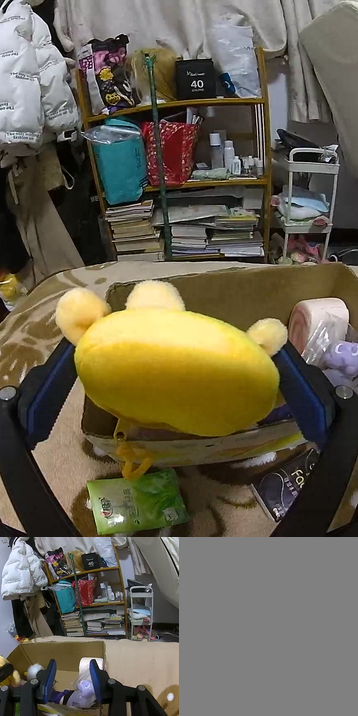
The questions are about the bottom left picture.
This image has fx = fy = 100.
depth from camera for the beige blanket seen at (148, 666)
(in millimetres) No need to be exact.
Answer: 256
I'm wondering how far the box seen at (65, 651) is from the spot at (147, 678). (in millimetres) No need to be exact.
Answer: 234
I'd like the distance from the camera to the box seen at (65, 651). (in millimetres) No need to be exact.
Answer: 243
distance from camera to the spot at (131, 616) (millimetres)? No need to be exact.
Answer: 806
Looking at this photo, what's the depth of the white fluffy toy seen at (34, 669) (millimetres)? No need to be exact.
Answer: 232
